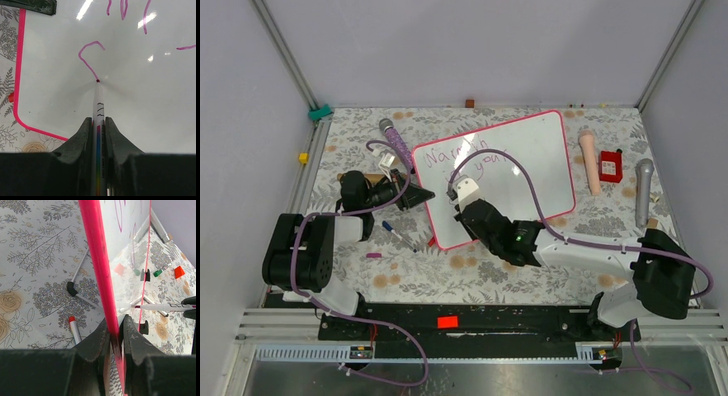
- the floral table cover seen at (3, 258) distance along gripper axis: 5 inches.
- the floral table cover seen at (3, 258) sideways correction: Left by 6 inches.
